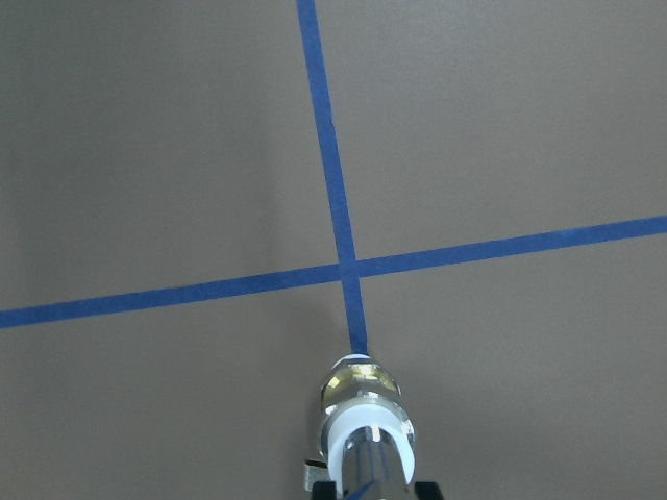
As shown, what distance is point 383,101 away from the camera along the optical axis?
0.267 m

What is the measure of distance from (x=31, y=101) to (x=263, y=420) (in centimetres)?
22.0

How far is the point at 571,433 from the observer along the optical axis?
279mm

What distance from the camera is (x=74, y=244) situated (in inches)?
10.60

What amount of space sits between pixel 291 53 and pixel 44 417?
0.249m

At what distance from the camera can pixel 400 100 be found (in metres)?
0.267

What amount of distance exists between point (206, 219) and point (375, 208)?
0.095 metres

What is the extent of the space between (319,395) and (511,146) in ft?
0.583

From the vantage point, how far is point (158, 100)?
0.265m

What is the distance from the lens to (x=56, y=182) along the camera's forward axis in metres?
0.267

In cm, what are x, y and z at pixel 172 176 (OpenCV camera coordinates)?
(-9.0, -4.0, 26.8)

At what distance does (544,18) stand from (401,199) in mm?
127

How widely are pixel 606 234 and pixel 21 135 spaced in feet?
1.089

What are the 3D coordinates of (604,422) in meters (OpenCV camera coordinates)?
(0.158, 0.102, 0.279)

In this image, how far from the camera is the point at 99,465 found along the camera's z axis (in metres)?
0.277

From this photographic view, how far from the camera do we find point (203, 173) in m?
0.268

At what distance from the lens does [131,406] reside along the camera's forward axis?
0.275m

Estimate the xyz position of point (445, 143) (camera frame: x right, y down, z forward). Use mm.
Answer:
(63, -59, 269)
